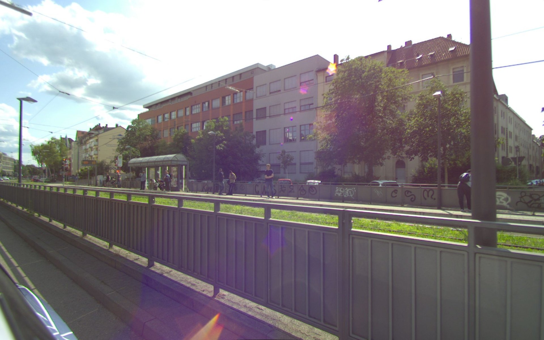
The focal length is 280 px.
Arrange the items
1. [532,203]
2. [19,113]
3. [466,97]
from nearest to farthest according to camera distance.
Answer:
[532,203]
[19,113]
[466,97]

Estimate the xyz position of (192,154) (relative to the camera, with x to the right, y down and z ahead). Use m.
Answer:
(-11.43, -2.12, 42.72)

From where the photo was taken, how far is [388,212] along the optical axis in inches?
413

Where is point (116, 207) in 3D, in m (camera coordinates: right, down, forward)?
(-7.79, 1.94, 14.52)

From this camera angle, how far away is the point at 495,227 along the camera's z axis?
839 centimetres

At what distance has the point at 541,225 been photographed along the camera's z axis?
25.4 ft

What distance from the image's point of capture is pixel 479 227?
8.65 metres

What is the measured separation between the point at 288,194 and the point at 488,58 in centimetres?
1523

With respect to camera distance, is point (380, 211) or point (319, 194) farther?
point (319, 194)

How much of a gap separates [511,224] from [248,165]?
3817 centimetres

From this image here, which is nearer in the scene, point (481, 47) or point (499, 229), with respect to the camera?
point (481, 47)

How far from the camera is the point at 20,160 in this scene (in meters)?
12.0

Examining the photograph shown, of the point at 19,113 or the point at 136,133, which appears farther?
the point at 136,133

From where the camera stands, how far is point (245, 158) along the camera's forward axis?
40125 millimetres

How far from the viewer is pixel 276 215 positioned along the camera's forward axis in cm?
1141

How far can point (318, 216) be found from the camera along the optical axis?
36.4 ft

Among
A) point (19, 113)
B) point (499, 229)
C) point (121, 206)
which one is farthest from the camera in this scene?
point (121, 206)

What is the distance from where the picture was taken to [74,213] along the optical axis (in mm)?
6090

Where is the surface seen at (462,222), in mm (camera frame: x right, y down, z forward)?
(6174, 1642, 8960)

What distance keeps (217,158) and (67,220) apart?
31.6m

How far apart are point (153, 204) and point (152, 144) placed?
133 ft

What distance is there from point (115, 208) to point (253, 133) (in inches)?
1623

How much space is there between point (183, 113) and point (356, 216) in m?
66.1
